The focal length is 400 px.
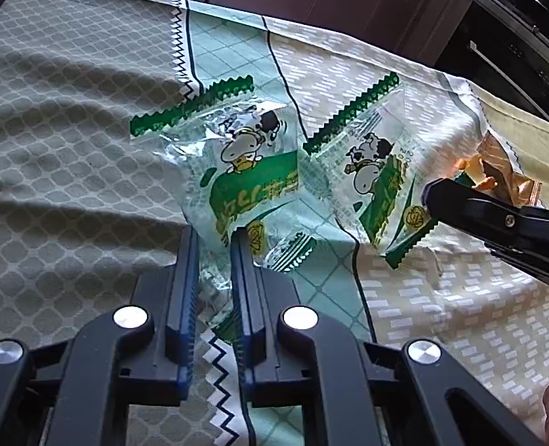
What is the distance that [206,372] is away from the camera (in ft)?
0.544

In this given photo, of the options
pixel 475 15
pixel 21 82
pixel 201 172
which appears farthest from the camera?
pixel 475 15

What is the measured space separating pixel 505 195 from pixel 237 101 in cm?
35.1

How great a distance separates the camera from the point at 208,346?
0.173 m

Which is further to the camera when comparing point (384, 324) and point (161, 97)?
point (161, 97)

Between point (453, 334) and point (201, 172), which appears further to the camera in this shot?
point (453, 334)

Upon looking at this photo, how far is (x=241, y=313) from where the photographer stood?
0.088 metres

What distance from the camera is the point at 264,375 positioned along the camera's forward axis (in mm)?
74

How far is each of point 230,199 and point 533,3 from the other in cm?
198.6

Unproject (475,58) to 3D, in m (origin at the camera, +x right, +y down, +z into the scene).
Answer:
(0.936, -0.674, 1.550)

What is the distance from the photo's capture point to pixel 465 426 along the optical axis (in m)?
0.063

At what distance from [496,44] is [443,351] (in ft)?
6.098

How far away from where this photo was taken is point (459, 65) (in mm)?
1612

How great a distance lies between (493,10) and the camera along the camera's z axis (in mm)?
1406

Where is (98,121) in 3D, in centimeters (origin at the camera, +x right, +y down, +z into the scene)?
(-10.3, -5.8, 21.7)

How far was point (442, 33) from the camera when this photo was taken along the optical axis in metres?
1.572

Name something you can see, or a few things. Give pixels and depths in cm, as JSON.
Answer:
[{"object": "wrapper", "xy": [240, 188], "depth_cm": 12.3}]

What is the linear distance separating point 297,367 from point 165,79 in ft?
0.760
